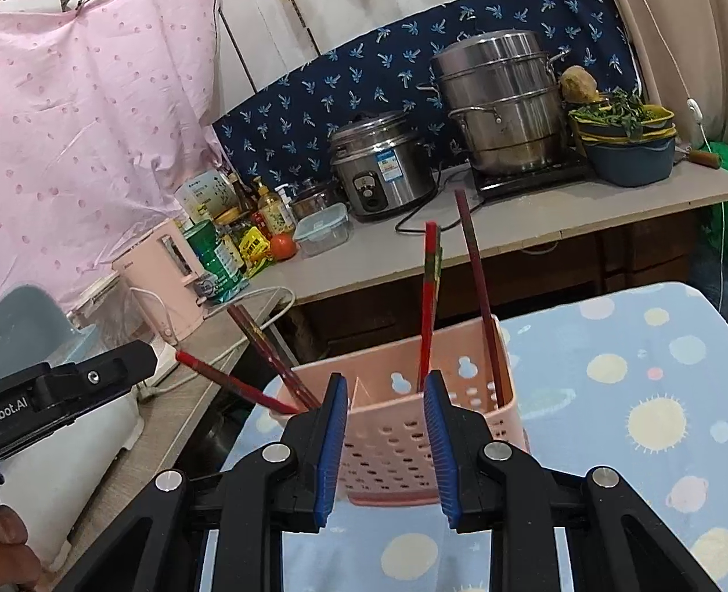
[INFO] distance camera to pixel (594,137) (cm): 56.2
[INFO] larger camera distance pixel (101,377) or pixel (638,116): pixel (638,116)
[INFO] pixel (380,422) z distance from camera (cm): 23.9
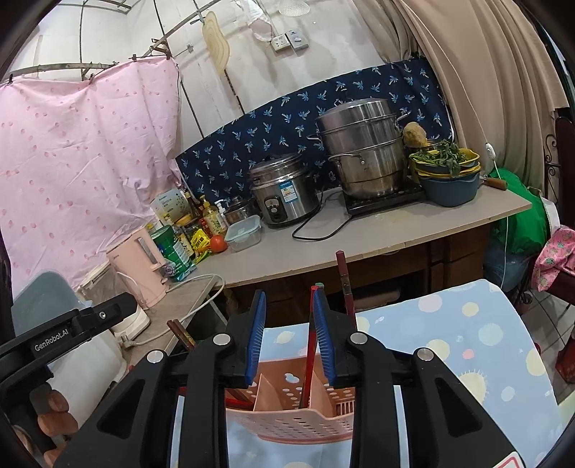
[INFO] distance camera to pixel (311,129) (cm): 94.4
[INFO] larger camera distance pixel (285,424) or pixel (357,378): pixel (285,424)
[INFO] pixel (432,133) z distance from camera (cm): 74.4
